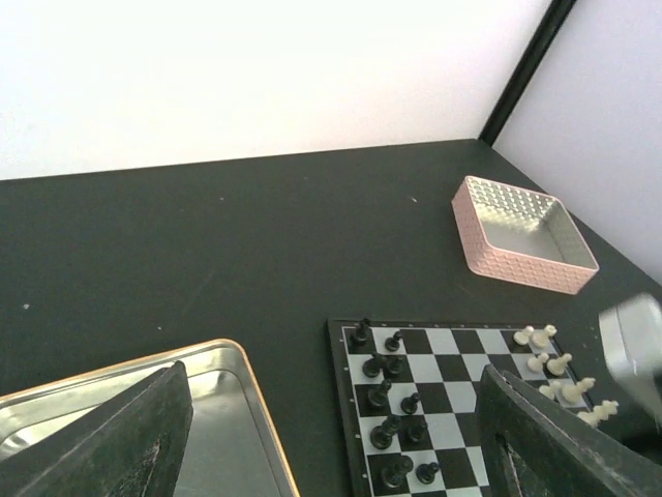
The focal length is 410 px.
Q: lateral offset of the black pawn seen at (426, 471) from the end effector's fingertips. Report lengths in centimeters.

Right by 7.3 centimeters

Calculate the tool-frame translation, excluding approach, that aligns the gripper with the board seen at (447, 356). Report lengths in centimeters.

Right by 11.6 centimeters, down by 21.3 centimeters

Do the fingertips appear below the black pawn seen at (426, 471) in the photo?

No

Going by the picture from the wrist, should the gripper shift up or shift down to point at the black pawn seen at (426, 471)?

Down

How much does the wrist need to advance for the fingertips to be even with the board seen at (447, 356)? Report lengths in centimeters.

26.7 centimeters

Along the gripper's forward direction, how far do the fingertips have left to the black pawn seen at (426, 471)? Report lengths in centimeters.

14.6 centimeters

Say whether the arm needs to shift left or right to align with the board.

Right

